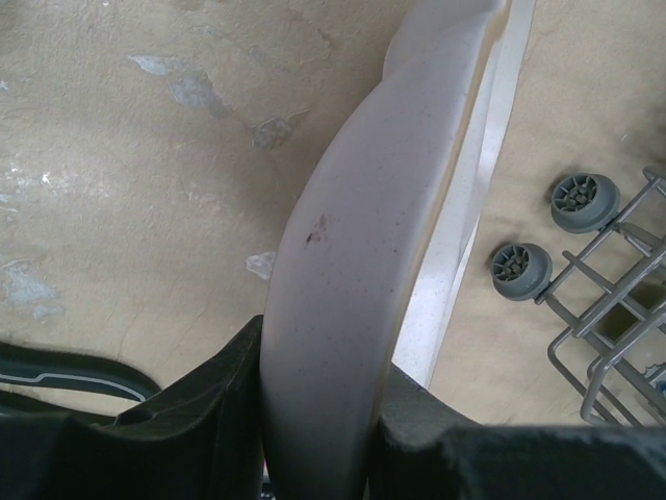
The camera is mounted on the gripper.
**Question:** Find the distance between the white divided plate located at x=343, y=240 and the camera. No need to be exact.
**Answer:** 8 cm

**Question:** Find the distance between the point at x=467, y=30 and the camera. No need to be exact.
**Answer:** 9 cm

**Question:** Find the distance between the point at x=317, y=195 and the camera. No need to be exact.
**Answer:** 9 cm

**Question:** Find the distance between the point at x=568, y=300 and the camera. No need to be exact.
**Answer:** 33 cm

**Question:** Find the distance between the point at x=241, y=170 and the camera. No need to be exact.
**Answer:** 21 cm

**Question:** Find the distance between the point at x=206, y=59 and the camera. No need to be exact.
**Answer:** 18 cm

